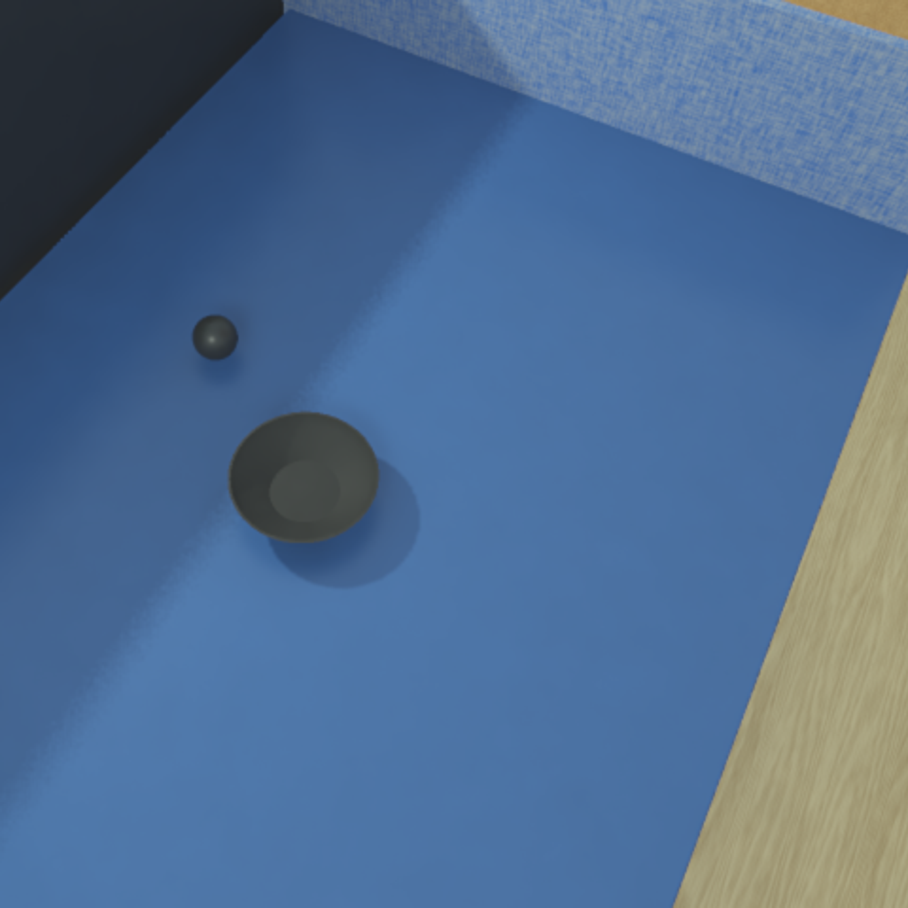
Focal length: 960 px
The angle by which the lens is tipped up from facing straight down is 31°.
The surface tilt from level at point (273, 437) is 43°.
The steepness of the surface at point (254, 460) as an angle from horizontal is 41°.
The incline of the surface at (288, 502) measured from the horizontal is 0°.
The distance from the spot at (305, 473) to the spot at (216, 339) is 8 inches.
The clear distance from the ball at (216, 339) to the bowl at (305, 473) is 5 inches.
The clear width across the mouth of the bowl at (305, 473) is 6 inches.
